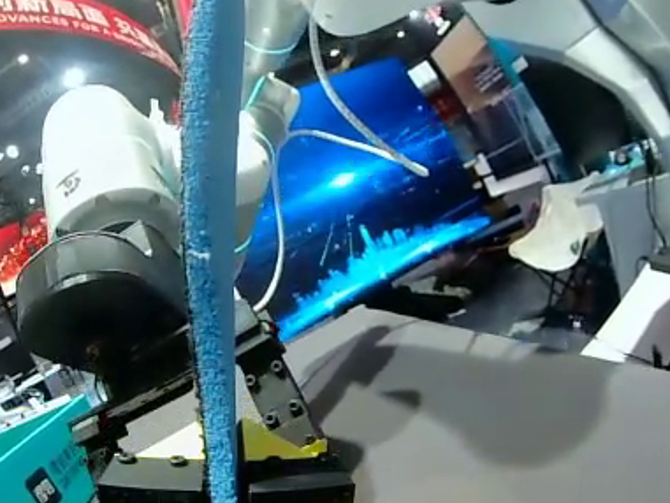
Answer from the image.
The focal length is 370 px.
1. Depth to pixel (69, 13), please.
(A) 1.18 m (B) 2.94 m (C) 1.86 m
B
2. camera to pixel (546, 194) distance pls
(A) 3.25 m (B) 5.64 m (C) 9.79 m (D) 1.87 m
D
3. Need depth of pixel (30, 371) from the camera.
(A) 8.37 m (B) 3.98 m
B
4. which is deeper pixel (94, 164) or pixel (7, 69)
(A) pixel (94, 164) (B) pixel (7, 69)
B
